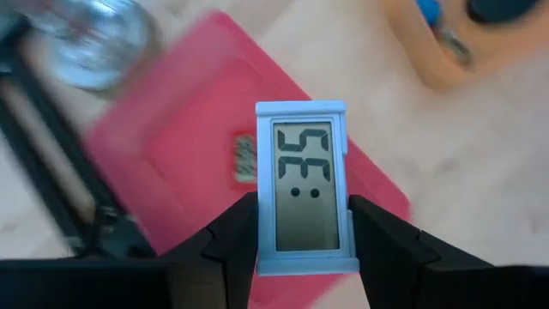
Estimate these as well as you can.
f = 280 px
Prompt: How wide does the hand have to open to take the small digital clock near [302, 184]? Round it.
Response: 0.03 m

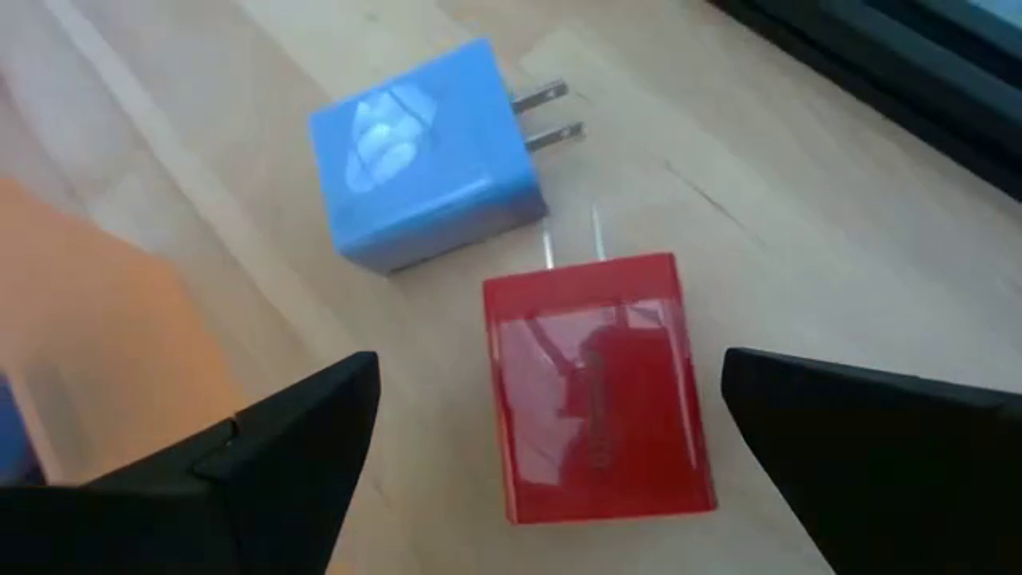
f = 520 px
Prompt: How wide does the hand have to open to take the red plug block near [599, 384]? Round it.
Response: 0.04 m

